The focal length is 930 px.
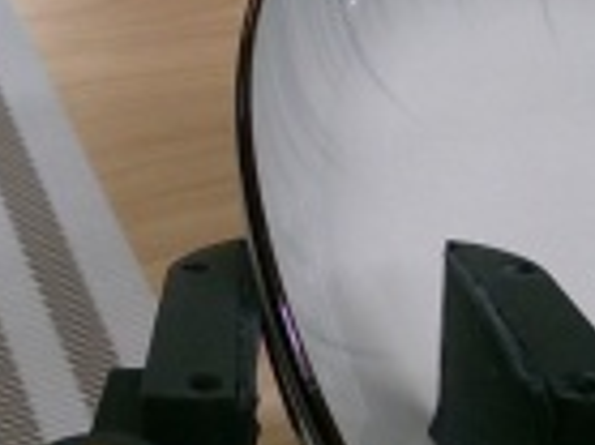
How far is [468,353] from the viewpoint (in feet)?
0.297

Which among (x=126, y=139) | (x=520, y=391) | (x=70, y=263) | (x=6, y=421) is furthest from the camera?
(x=126, y=139)

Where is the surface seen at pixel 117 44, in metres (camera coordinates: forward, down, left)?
(0.285, -0.054, 0.055)

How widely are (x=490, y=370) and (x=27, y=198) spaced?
0.175m

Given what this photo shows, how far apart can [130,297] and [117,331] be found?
11mm

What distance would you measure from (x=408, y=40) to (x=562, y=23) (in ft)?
0.122

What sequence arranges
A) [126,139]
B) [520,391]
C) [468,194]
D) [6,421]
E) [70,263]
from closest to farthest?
[520,391] → [468,194] → [6,421] → [70,263] → [126,139]

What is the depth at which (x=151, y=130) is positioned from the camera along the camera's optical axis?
0.265m

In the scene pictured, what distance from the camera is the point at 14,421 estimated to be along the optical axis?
19.5 centimetres

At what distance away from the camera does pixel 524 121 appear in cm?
17.3

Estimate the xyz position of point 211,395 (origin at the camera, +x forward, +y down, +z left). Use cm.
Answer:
(7.2, 1.4, 0.7)

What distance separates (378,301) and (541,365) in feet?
0.189

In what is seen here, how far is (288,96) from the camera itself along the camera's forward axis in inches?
5.18

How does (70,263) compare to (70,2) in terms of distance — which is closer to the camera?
(70,263)

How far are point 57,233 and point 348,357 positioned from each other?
13.2cm

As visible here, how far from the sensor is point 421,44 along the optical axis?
167 millimetres

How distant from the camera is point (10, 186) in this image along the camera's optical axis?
237 millimetres

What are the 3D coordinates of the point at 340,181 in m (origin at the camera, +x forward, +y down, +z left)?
(0.142, -0.006, -0.006)

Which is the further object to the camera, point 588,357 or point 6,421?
point 6,421

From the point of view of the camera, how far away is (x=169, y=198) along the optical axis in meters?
0.250

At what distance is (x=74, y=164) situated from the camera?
248 millimetres
